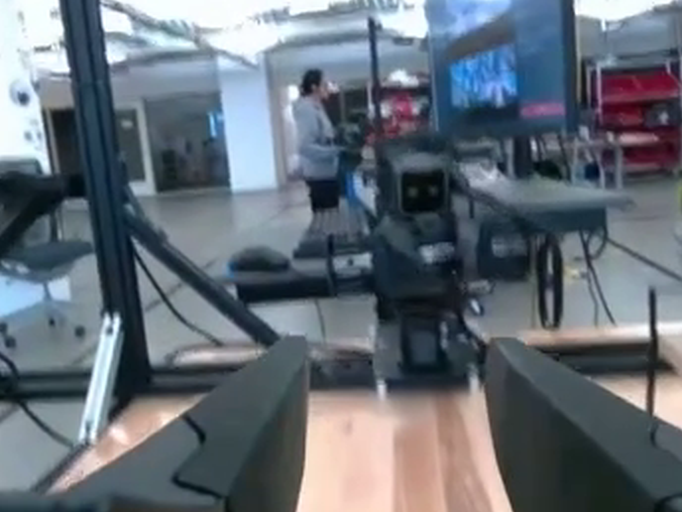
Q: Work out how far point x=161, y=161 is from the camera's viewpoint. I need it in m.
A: 5.293 meters.
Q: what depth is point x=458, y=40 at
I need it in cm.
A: 136.2 centimeters from the camera.
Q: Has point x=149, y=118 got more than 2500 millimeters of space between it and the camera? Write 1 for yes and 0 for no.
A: 1
